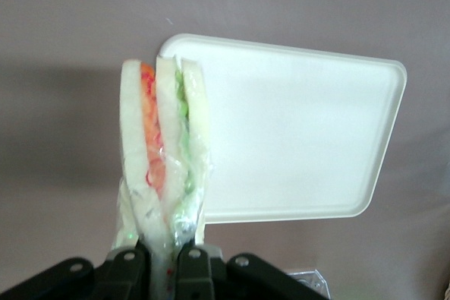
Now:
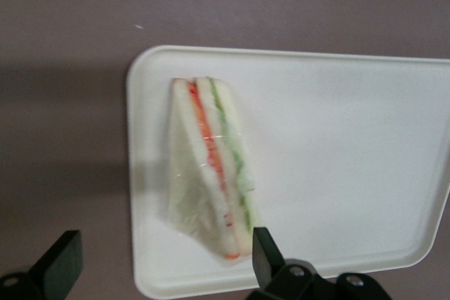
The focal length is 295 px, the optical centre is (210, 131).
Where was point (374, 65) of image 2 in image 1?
[331, 60]
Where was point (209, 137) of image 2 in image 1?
moved
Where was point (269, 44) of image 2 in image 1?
[258, 39]
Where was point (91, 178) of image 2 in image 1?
hidden
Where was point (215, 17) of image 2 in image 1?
[222, 18]
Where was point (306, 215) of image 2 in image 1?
[278, 169]
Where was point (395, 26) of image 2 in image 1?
[347, 34]
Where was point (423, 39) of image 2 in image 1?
[366, 44]
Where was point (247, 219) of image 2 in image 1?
moved
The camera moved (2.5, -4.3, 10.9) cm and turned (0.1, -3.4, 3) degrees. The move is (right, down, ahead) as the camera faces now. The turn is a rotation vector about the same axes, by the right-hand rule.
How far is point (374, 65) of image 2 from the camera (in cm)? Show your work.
Same point in image 1: (331, 60)
Lens distortion: small
Without the rotation = (331, 60) rotated by (-0.1, 3.4, -3) degrees = (348, 52)
Shift in x = 348 - 374 = -26 px
Pixels from centre = 348 - 210 = 138 px
Depth = (focal length * move right - pixels from centre * move ahead) / shift = (295 * 2.5 - 138 * 10.9) / (-26) = (737.5 - 1504.2) / (-26) = -766.7 / (-26) = 29.5 cm
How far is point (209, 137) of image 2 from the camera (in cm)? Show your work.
Same point in image 1: it moved, so can't triangulate
Estimated depth ≈ 25.7 cm
